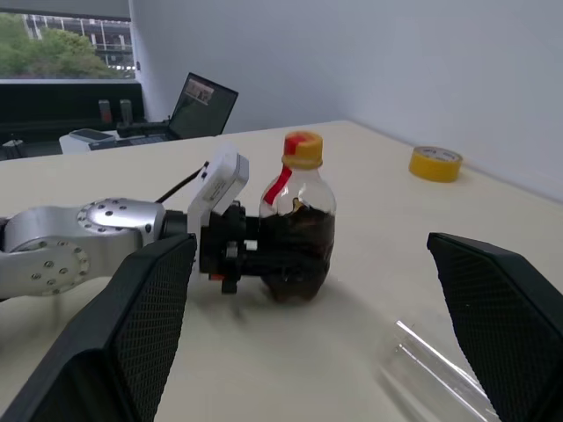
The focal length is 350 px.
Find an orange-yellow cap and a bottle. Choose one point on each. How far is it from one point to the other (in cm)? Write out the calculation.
Orange-yellow cap: pixel (303, 145), depth ≈ 25.5 cm
Bottle: pixel (297, 204), depth ≈ 27.1 cm
Gap across the image ≈ 4.3 cm
Depth gap = 27.1 - 25.5 = 1.6 cm
Distance = √(gap across the image² + depth gap²) = √(4.3² + 1.6²) = 4.6 cm
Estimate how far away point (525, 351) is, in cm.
6.4
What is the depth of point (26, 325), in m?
0.28
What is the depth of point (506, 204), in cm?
54.3
